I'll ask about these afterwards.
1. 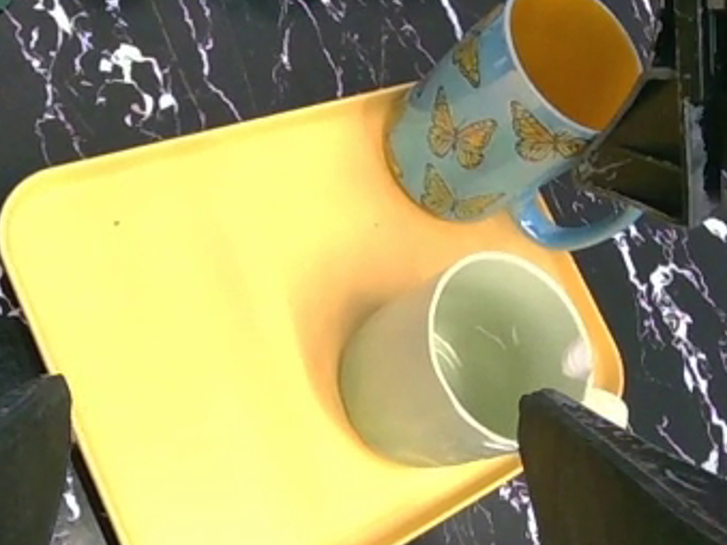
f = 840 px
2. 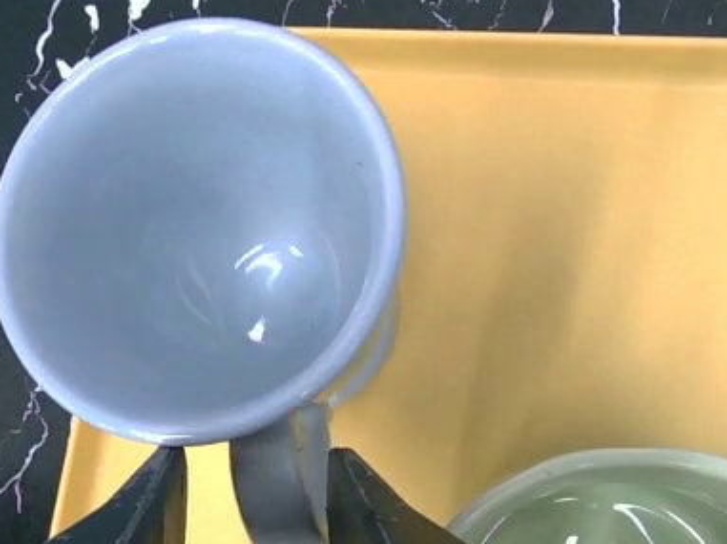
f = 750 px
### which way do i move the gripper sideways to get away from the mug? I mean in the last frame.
Right

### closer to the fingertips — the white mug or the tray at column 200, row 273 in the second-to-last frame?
The white mug

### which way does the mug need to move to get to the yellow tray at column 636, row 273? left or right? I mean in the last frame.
Right

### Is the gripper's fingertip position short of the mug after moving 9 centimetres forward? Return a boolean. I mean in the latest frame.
False

